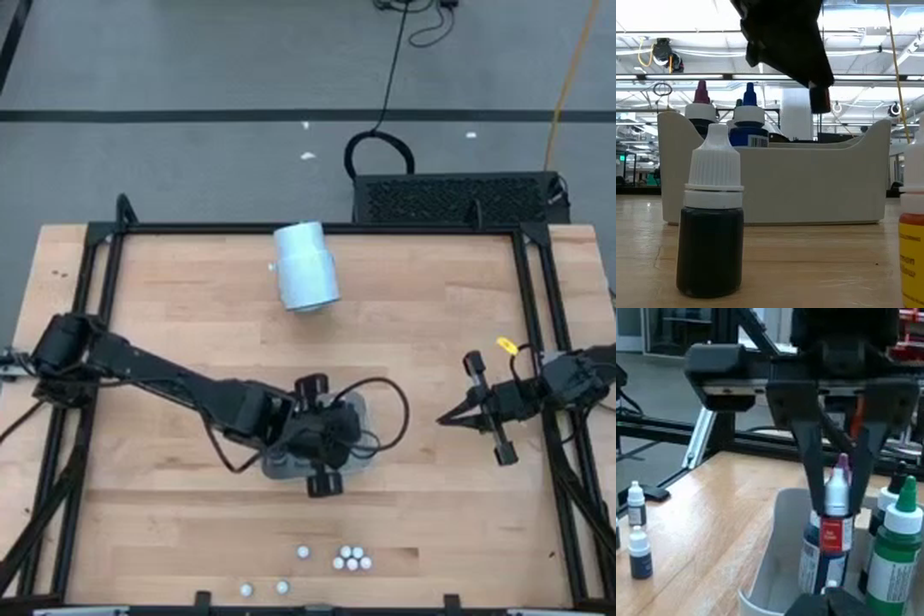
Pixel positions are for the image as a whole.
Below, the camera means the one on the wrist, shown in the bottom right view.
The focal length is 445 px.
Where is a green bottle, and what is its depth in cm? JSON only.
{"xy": [895, 559], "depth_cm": 33.2}
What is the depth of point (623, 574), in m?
0.399
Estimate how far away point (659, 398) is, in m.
3.509
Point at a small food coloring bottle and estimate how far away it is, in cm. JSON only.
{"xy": [834, 533], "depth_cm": 25.8}
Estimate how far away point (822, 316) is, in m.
0.223
